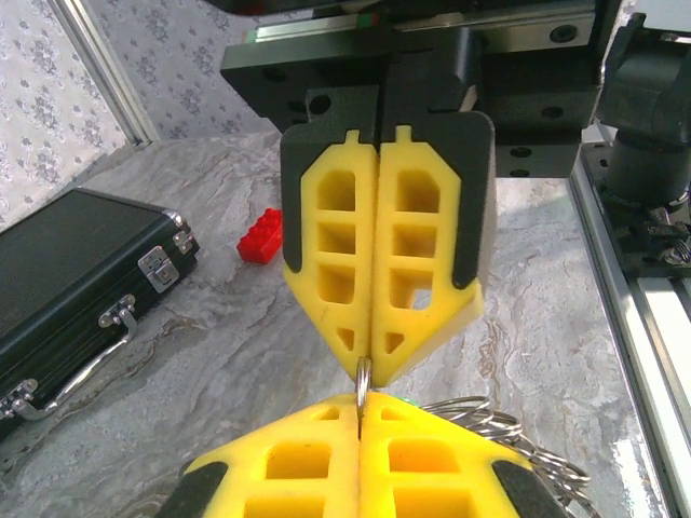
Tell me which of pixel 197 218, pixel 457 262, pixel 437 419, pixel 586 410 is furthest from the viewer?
pixel 197 218

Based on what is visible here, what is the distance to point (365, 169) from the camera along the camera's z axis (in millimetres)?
104

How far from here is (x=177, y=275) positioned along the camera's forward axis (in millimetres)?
411

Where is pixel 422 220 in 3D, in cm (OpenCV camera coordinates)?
(1.7, -0.9, 10.0)

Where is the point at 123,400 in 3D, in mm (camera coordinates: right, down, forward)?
(-181, 113, 335)

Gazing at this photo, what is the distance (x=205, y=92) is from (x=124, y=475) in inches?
25.71

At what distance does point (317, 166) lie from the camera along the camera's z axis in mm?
108

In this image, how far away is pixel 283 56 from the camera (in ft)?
0.368

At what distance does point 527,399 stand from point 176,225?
1.089 ft

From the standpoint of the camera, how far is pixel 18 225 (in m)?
0.452

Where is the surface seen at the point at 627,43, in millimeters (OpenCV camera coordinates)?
(196, -153, 297)

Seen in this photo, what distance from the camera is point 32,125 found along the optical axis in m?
0.638

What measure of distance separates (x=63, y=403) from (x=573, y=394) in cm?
38.8

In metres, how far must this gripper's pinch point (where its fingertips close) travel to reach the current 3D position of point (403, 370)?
0.021

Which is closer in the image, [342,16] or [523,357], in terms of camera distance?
[342,16]

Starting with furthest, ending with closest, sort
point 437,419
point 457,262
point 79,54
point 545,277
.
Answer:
1. point 79,54
2. point 545,277
3. point 457,262
4. point 437,419

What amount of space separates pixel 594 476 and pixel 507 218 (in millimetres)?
237

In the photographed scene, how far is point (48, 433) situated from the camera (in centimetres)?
32.6

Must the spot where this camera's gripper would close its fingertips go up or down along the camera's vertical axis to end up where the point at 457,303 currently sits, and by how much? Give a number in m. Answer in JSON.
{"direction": "up", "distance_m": 0.025}

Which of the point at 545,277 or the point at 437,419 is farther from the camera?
the point at 545,277

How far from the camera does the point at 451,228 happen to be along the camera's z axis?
98 millimetres

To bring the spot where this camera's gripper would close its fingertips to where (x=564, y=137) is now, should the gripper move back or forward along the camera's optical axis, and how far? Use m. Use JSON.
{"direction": "forward", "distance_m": 0.033}

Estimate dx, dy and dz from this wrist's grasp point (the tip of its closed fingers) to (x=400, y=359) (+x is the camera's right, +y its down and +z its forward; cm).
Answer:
(1.1, -1.0, 1.3)

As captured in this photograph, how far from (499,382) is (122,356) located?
1.028 ft

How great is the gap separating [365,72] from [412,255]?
0.160 feet

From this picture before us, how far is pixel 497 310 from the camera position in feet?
1.084
